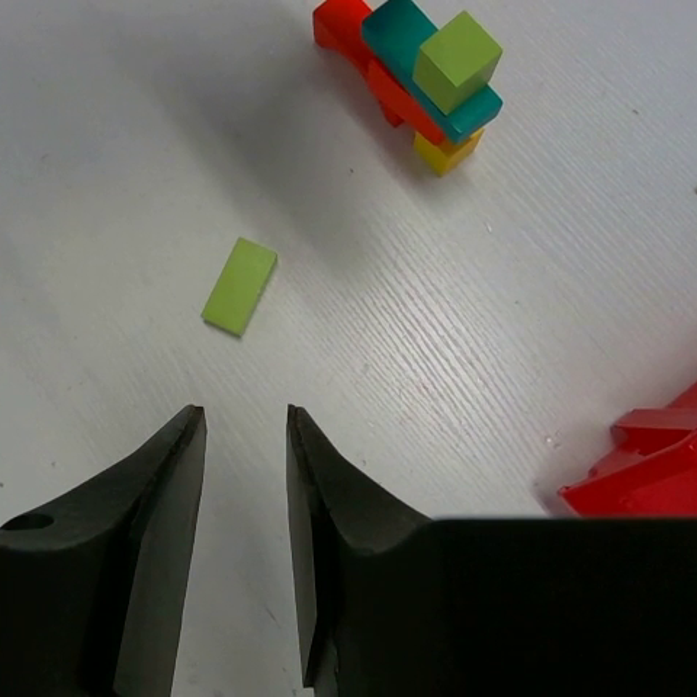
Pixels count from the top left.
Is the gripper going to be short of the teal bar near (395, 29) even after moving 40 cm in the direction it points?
no
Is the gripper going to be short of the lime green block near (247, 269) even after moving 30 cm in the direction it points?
no
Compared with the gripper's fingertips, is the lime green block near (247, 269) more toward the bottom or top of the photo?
top
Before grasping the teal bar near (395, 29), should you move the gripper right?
yes
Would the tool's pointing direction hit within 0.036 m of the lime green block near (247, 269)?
no
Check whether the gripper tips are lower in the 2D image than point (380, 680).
no
